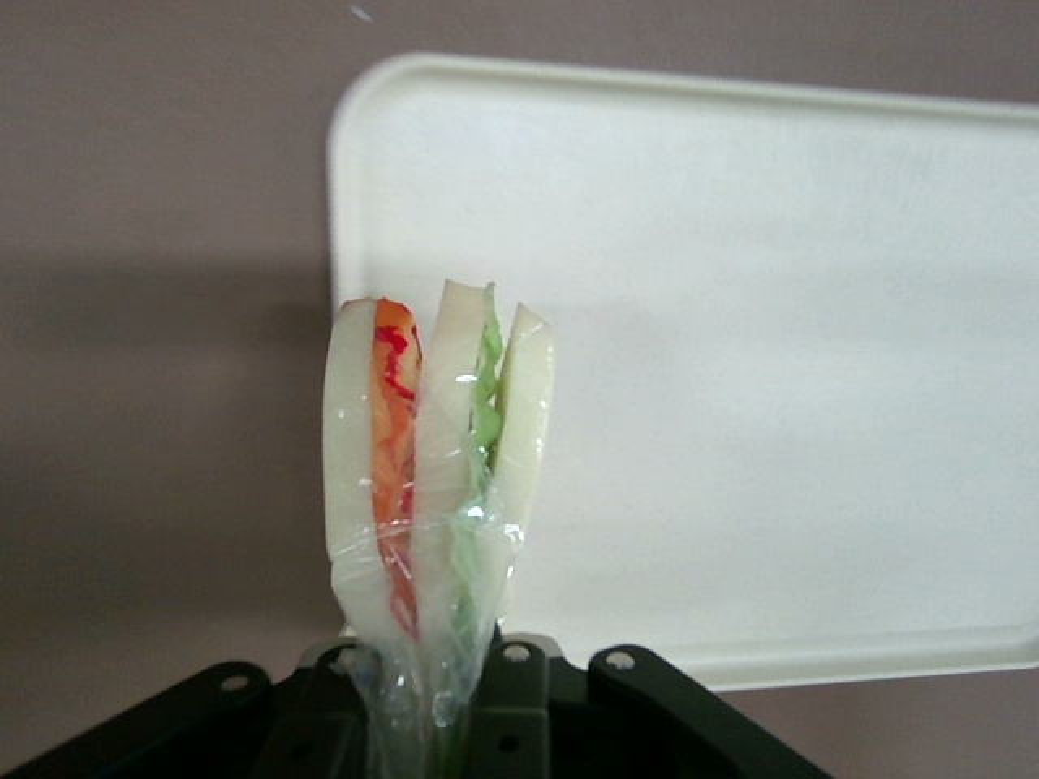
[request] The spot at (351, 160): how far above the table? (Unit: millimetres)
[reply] 0
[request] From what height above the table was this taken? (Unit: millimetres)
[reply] 249
